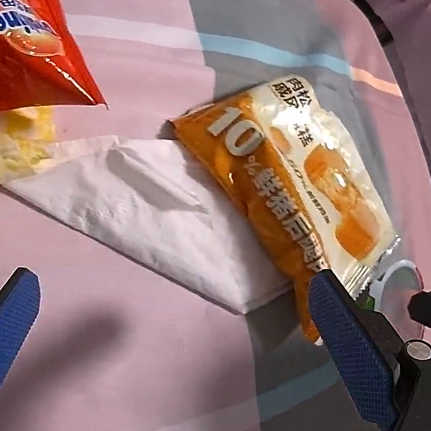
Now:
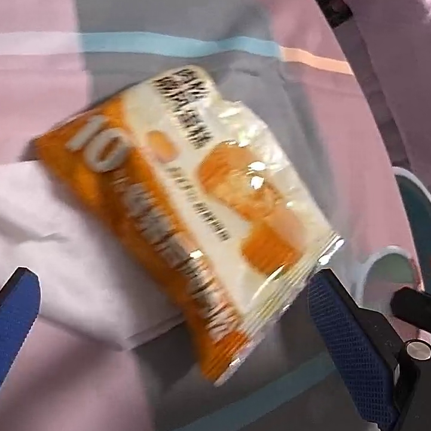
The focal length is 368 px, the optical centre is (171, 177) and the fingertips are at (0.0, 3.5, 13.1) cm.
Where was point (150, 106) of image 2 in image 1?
[271, 105]
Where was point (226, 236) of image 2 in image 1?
[327, 221]
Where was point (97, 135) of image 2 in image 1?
[234, 124]
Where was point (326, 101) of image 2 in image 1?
[383, 119]
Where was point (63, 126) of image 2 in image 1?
[198, 113]
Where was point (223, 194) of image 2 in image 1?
[322, 186]
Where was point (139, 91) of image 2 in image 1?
[262, 92]
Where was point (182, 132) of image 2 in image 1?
[292, 131]
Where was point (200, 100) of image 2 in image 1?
[305, 106]
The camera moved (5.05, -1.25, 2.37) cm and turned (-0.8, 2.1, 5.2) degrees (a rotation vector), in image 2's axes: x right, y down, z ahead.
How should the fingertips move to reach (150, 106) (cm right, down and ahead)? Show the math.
In image 1: (271, 105)
Lens distortion: small
Without the rotation = (271, 105) rotated by (0.8, -2.1, -5.2) degrees = (250, 92)
Shift in x = 250 - 150 = 100 px
Pixels from centre = 250 - 171 = 79 px
Depth = (focal length * move right - pixels from centre * move ahead) / shift = (368 * 5.05 - 79 * 2.37) / 100 = (1858.4 - 187.23) / 100 = 1671.17 / 100 = 16.7 cm
Right of the camera = (x - centre x) * depth / focal length = (150 - 171) * 16.7 / 368 = -1.0 cm
Down from the camera = (y - centre y) * depth / focal length = (106 - 177) * 16.7 / 368 = -3.2 cm
From the fingertips = (right, down, depth) - fingertips = (-1.0, -3.2, 16.7) - (0.0, 3.5, 13.1) = (-1.0, -6.7, 3.6) cm
Between the fingers? no
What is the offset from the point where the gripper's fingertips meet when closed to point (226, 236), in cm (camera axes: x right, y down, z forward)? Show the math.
In image 1: (327, 221)
Lens distortion: too large to triangulate
Depth ≈ 14.9 cm
Right of the camera = (x - centre x) * depth / focal length = (226 - 171) * 14.9 / 368 = 2.2 cm
Down from the camera = (y - centre y) * depth / focal length = (236 - 177) * 14.9 / 368 = 2.4 cm
From the fingertips = (right, down, depth) - fingertips = (2.2, 2.4, 14.9) - (0.0, 3.5, 13.1) = (2.2, -1.1, 1.8) cm
Between the fingers? no
